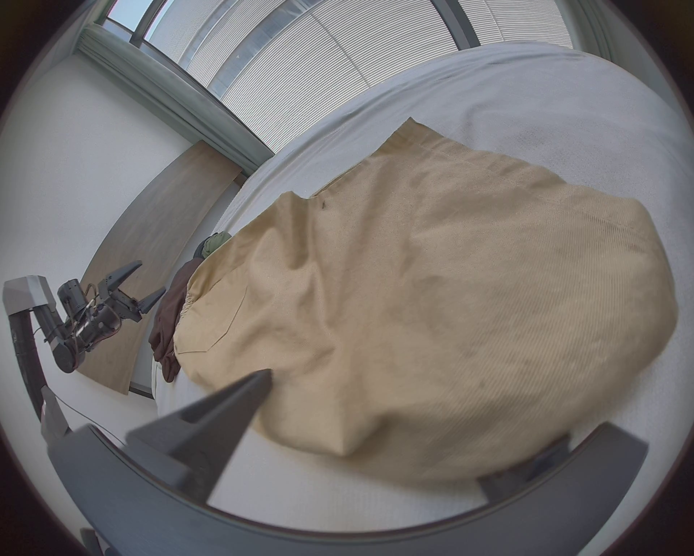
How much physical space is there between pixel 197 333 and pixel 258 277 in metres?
0.118

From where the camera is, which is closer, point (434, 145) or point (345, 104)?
point (434, 145)

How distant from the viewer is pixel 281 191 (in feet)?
1.206

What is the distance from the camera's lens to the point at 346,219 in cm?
15.6

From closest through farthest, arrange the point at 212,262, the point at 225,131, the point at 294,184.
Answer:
the point at 212,262, the point at 294,184, the point at 225,131

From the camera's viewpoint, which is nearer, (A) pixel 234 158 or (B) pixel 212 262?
(B) pixel 212 262

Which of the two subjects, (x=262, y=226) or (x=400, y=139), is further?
(x=262, y=226)

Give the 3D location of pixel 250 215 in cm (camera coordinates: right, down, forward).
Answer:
(-24.9, -16.3, 44.1)

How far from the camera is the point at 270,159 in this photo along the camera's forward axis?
39.70 inches

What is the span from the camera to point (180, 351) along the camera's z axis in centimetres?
16.7

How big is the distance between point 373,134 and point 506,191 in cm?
24.3

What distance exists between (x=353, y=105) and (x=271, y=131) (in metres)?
0.778

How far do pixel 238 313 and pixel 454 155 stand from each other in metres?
0.235

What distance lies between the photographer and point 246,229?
22.7cm

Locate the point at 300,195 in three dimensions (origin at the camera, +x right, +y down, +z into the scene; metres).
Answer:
(-0.073, -0.131, 0.277)

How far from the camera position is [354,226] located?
143mm

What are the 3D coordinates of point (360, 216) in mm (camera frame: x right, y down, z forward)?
(11, -49, 145)

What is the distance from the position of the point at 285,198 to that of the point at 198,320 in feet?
0.634

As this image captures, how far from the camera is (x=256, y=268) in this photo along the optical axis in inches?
6.53

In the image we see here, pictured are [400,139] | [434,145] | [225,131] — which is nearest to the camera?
[434,145]

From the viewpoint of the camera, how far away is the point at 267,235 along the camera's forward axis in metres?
0.206

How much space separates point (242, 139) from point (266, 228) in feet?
4.114

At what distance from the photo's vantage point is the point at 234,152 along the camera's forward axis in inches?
39.76
